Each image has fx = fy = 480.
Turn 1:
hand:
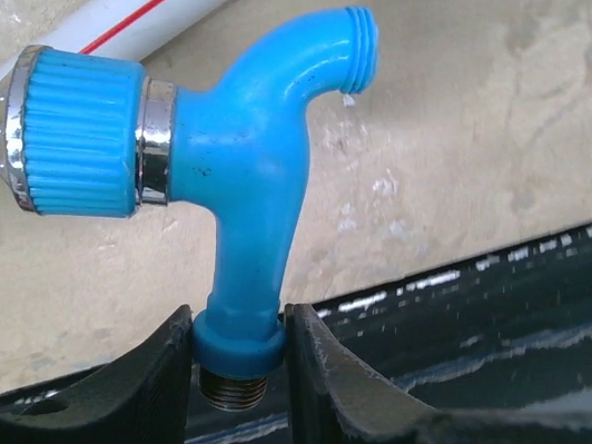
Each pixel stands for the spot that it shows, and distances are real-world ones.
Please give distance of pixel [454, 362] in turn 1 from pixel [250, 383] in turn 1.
7.2 inches
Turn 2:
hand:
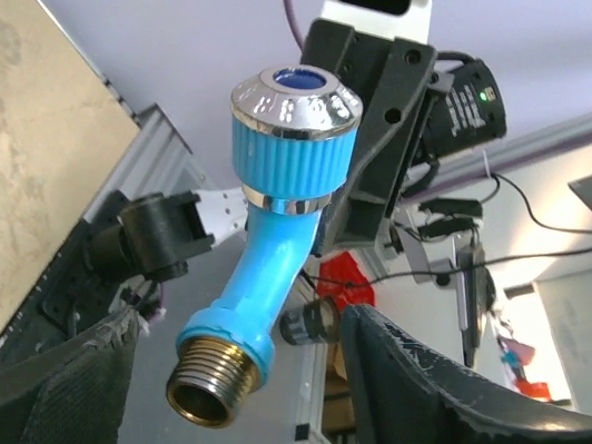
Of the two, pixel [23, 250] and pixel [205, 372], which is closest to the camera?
Pixel [205, 372]
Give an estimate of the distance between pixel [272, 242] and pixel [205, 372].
1.9 inches
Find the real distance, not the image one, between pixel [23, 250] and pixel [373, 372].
17.9 inches
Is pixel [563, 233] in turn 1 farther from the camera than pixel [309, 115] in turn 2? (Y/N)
Y
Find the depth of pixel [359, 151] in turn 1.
8.6 inches
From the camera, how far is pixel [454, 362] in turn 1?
10.8 inches
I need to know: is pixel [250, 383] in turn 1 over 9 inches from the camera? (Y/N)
N
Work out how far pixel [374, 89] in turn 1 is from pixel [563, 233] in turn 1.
5.3 inches
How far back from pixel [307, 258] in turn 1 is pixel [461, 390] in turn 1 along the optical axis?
1.7 inches
